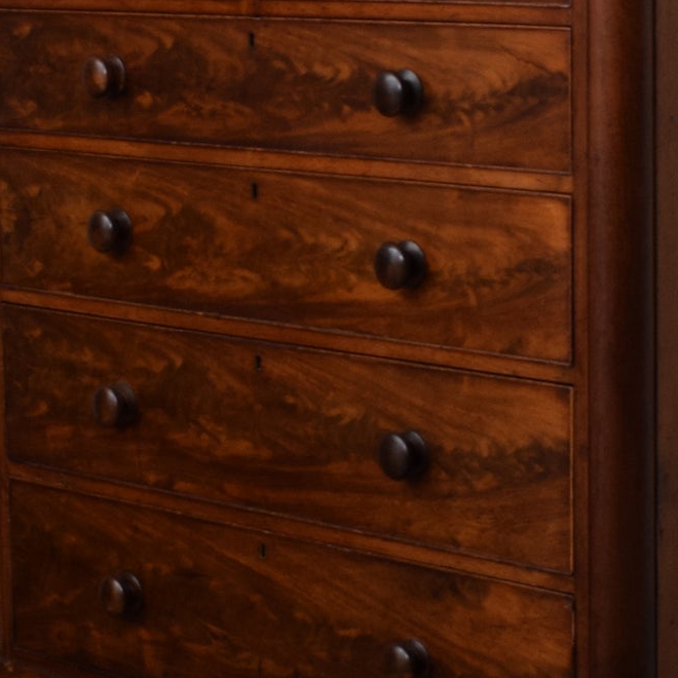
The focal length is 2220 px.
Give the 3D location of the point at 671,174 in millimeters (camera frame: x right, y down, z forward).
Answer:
(301, -149, 2004)

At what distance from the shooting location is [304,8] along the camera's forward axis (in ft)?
7.26

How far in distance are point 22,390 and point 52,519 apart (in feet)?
0.51

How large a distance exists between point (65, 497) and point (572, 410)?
0.78m

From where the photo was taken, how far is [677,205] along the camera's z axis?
2015mm

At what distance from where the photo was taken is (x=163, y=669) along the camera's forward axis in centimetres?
249

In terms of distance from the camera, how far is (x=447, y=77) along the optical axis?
210cm

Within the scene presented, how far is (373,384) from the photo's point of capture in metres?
2.21

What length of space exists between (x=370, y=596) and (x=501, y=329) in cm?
34

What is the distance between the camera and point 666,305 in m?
2.02

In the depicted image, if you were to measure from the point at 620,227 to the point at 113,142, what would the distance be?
0.70 meters

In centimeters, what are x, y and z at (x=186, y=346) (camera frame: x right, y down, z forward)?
(-16, 1, 240)

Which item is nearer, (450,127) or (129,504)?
(450,127)

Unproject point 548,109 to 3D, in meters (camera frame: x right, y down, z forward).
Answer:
(0.19, -0.21, 2.01)

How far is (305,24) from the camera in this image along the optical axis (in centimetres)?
222

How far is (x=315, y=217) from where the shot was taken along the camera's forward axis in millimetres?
2239

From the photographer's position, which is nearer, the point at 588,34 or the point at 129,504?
the point at 588,34

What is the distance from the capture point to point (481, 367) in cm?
210

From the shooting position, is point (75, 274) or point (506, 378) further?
point (75, 274)

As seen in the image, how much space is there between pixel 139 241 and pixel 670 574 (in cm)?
73

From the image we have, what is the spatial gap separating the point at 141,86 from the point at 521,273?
1.85 feet
